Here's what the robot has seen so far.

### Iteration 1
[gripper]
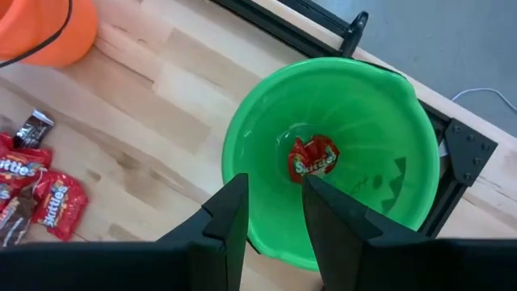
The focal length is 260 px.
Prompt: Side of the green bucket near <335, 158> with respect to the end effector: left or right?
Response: Right


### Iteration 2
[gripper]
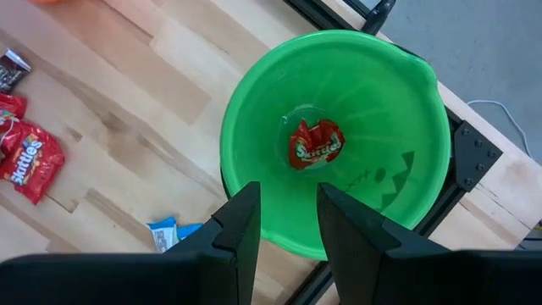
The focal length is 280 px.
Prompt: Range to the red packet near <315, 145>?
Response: 0.315m


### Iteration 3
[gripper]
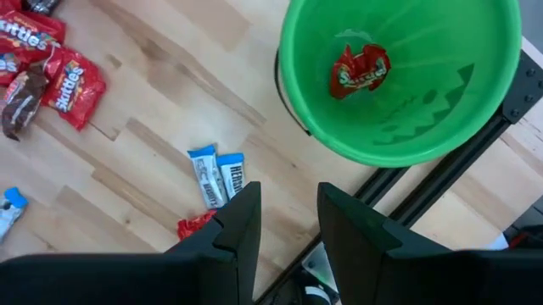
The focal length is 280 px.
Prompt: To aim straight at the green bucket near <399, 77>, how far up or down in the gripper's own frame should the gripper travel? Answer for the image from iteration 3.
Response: 0.024m up

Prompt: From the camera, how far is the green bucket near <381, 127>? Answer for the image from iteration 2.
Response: 0.270m

